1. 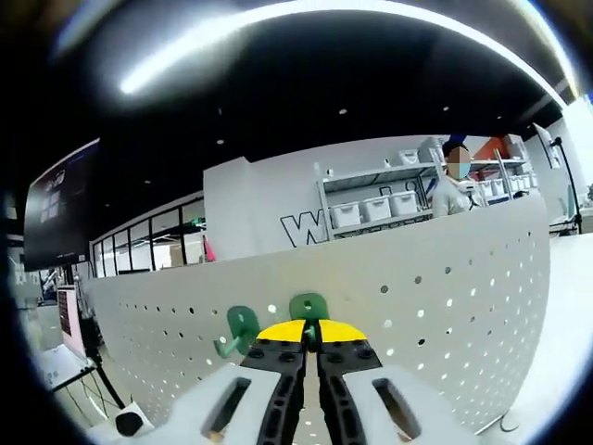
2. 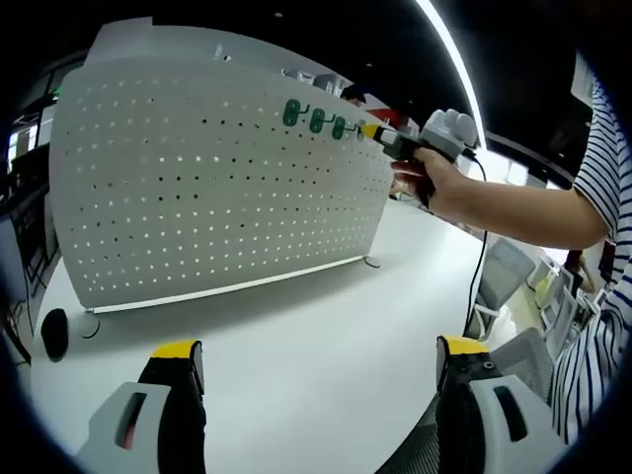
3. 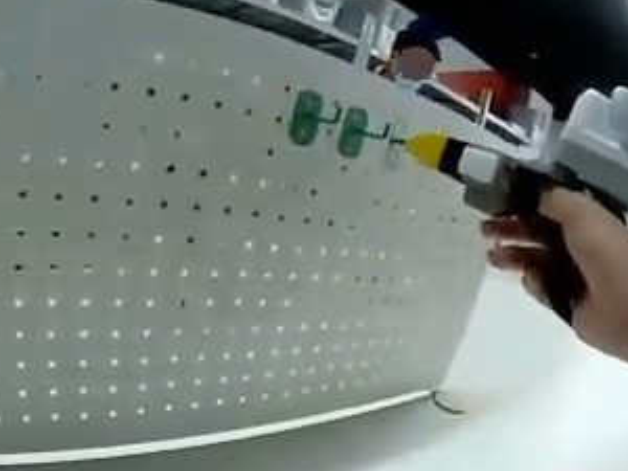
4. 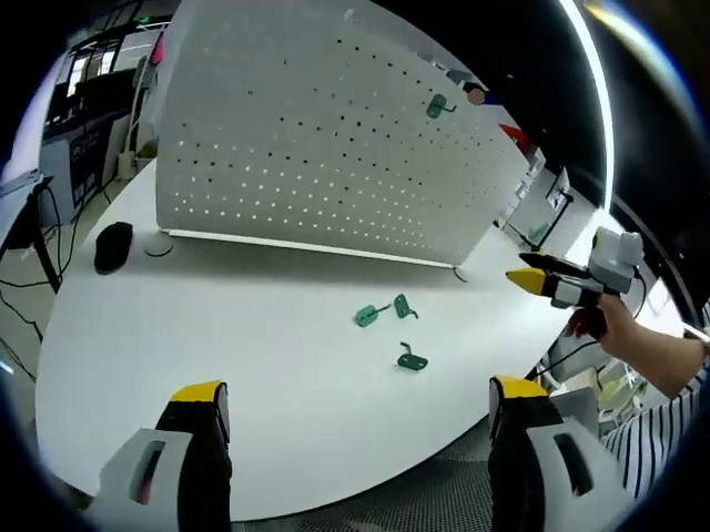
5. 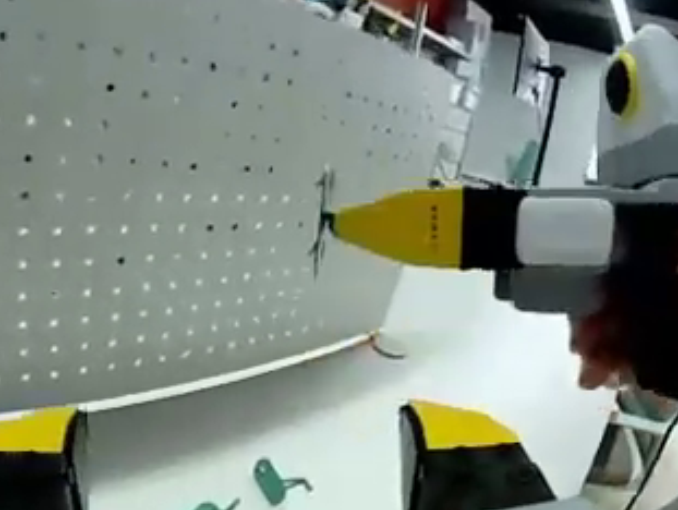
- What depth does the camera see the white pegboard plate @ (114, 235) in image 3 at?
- Roughly 0.293 m from the viewpoint.
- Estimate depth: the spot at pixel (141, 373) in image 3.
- Estimated at 0.333 m.
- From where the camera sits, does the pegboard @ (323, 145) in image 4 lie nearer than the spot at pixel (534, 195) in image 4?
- Yes
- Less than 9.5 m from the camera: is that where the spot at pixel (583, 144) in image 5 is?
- Yes
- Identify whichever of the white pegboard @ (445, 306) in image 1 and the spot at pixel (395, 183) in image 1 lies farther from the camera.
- The more distant is the spot at pixel (395, 183) in image 1.
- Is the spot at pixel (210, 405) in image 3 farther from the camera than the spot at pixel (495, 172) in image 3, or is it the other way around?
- The more distant is the spot at pixel (210, 405) in image 3.
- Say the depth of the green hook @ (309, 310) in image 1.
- About 0.121 m.
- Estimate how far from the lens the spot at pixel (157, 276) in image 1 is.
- The spot at pixel (157, 276) in image 1 sits about 0.142 m away.
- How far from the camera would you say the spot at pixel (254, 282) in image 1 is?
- Roughly 0.130 m from the viewpoint.
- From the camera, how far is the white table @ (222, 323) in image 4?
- It's roughly 0.241 m from the lens.
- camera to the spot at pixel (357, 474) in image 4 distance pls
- The depth is 0.172 m.
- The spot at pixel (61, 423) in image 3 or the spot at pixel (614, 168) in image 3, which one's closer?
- The spot at pixel (614, 168) in image 3 is nearer the lens.
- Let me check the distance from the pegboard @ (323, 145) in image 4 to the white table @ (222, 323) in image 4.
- My estimate is 0.266 m.
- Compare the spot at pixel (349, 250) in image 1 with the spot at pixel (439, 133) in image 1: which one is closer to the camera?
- The spot at pixel (349, 250) in image 1 is in front.
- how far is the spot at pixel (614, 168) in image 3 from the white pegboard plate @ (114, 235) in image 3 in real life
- It's about 0.331 m.
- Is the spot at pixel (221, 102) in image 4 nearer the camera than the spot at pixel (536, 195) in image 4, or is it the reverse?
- The spot at pixel (221, 102) in image 4, I think.
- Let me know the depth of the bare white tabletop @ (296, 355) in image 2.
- Somewhere near 0.271 m.
